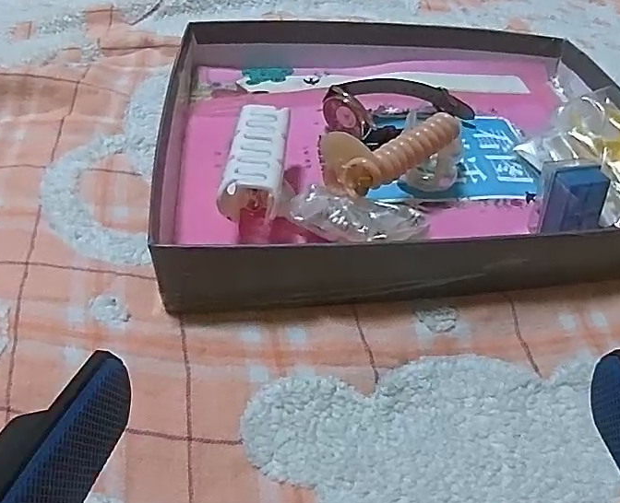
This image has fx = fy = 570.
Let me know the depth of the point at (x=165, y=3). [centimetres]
46.9

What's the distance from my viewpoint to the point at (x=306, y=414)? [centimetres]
21.9

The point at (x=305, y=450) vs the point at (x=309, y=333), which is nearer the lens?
point at (x=305, y=450)

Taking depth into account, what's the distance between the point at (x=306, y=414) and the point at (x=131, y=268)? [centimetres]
10.9

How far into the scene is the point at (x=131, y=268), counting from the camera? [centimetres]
26.2

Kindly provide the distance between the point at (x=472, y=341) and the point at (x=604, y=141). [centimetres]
14.2

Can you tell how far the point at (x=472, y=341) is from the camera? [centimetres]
24.8

